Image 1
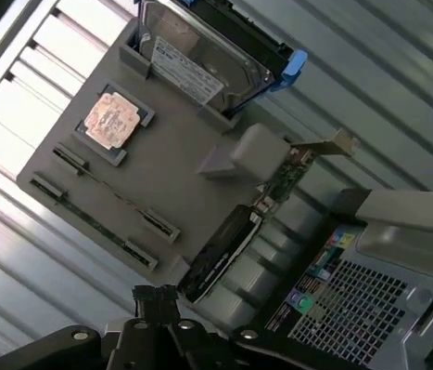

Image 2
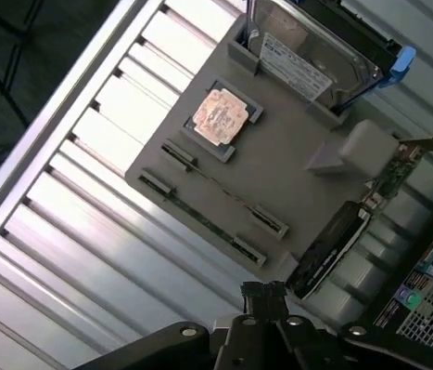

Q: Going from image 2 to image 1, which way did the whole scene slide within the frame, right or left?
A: left
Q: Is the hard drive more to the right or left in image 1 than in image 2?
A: left
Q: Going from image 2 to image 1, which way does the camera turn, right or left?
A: right
